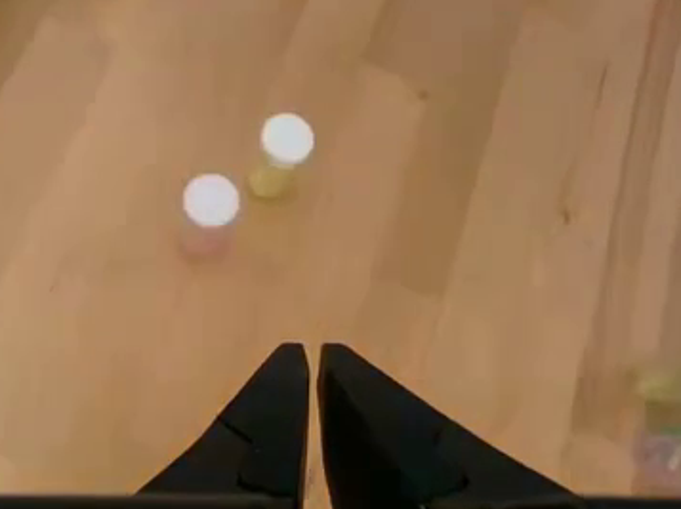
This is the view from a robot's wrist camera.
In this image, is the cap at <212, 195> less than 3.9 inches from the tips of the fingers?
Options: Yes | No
No

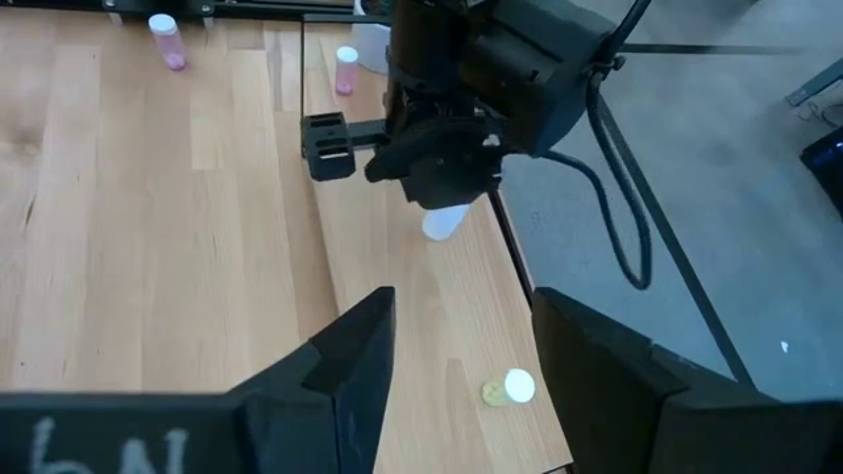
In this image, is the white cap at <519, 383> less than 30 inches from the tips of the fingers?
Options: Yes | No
Yes

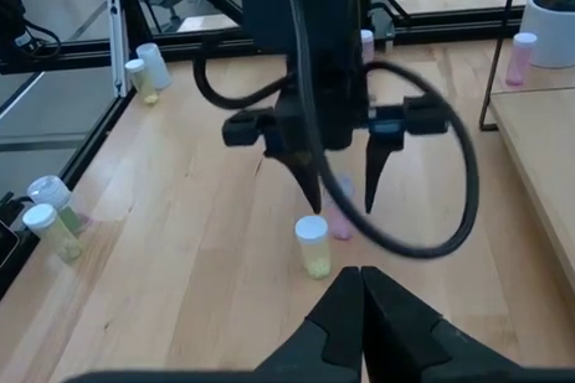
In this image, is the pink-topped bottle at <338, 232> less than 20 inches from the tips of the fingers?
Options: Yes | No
Yes

